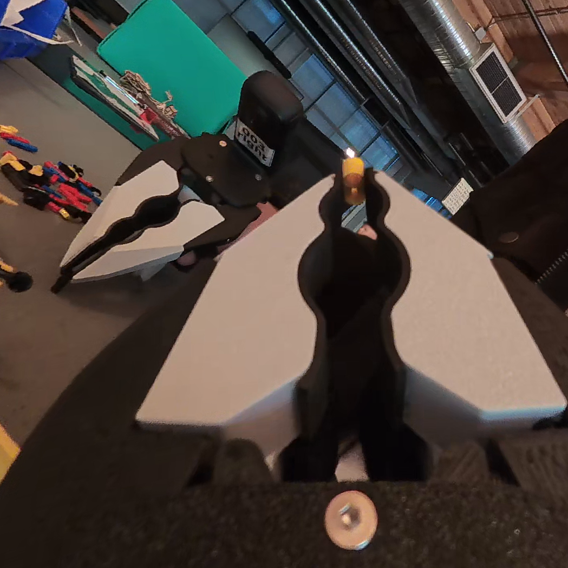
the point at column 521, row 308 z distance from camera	78 mm
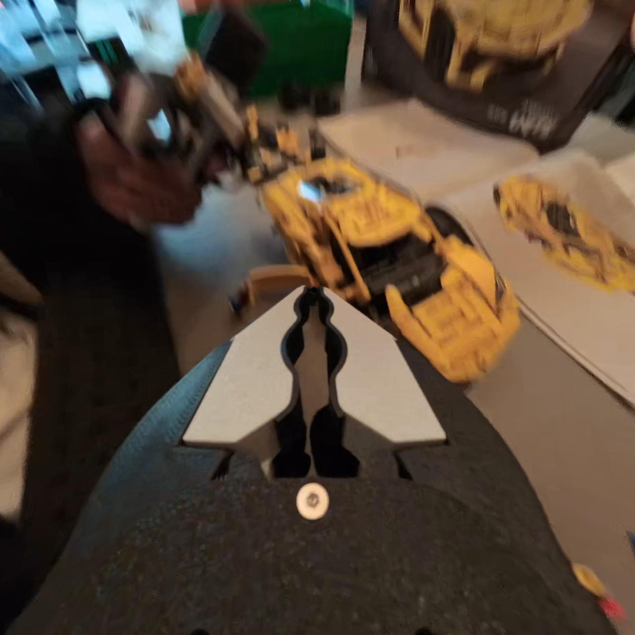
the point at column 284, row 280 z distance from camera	244 mm
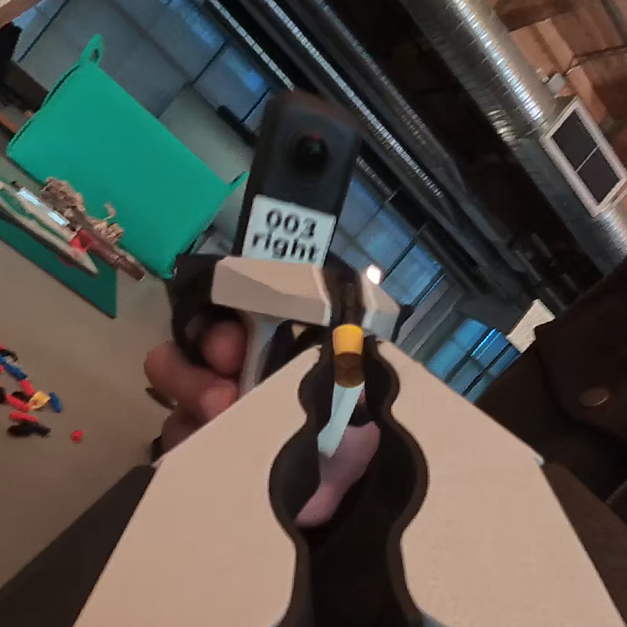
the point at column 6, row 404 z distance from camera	381 mm
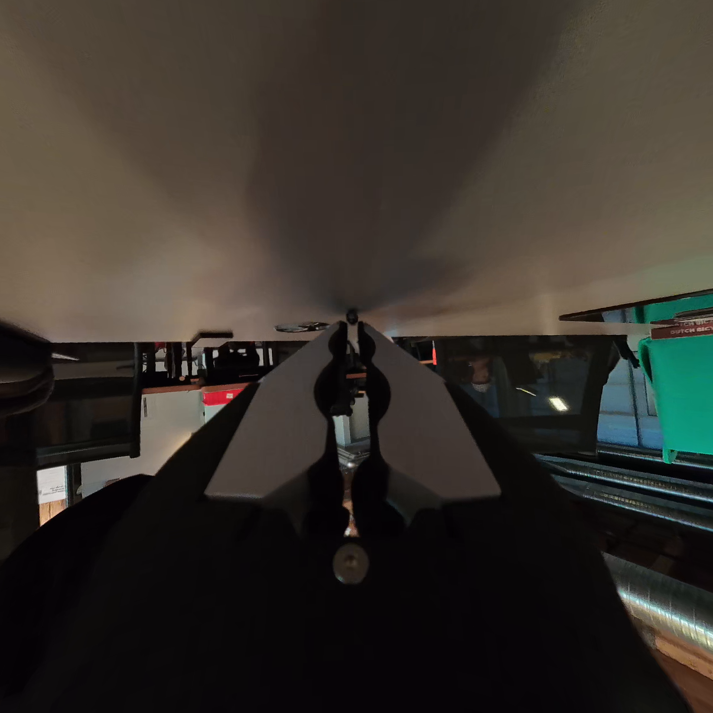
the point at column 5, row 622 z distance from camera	172 mm
